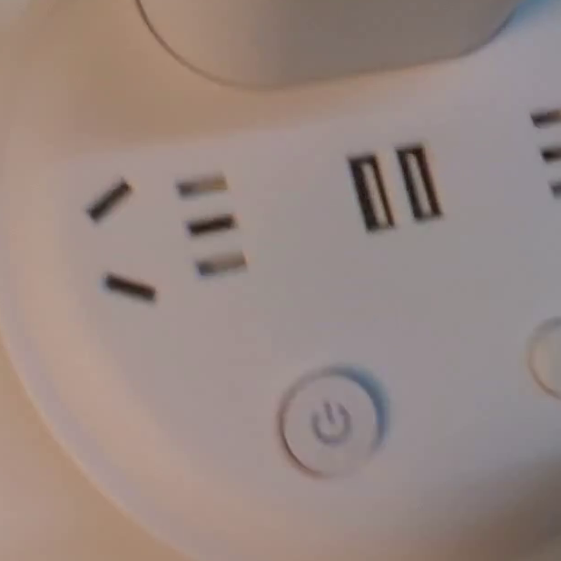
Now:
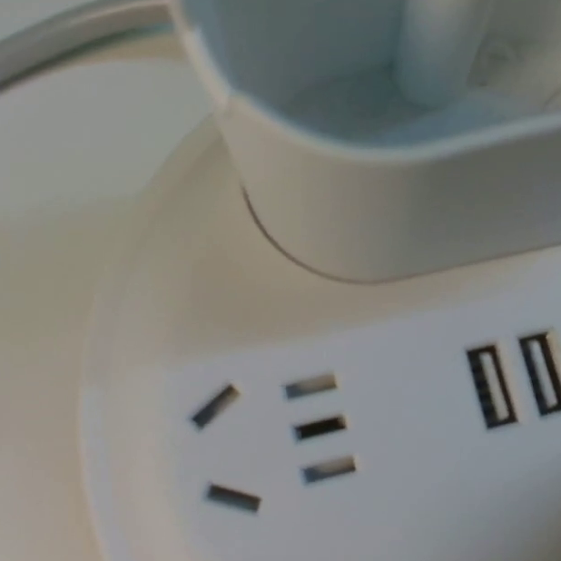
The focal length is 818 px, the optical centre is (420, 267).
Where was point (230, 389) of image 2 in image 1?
[124, 185]
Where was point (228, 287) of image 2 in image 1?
[120, 94]
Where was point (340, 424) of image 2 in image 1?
[232, 223]
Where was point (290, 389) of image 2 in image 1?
[182, 188]
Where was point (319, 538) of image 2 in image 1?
[212, 323]
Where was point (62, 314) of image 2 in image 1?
out of view
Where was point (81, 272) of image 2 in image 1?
out of view
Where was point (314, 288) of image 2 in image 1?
[204, 98]
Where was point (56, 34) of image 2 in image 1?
out of view
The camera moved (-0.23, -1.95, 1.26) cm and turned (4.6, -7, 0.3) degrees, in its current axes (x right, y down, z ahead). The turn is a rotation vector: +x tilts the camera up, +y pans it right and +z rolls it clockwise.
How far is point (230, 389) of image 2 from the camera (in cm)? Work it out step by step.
In image 1: (124, 185)
Lens distortion: small
Corrected for the turn = (124, 185) rotated by (-4.6, 7, -0.3) degrees = (234, 254)
Disparity in y = 254 − 389 = -135 px
Pixels from centre = 254 − 267 = -13 px
Depth = (focal length × move down − pixels from centre × move ahead) / disparity = (818 × (-1.95) − (-13) × 1.26) / (-135) = (-1595.1 − (-16.38)) / (-135) = -1578.72 / (-135) = 11.7 cm
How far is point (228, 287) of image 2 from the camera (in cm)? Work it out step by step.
In image 1: (120, 94)
Lens distortion: small
Corrected for the turn = (120, 94) rotated by (-4.6, 7, -0.3) degrees = (232, 168)
Disparity in y = 168 − 287 = -119 px
Pixels from centre = 168 − 267 = -99 px
Depth = (focal length × move down − pixels from centre × move ahead) / disparity = (818 × (-1.95) − (-99) × 1.26) / (-119) = (-1595.1 − (-124.74)) / (-119) = -1470.36 / (-119) = 12.4 cm
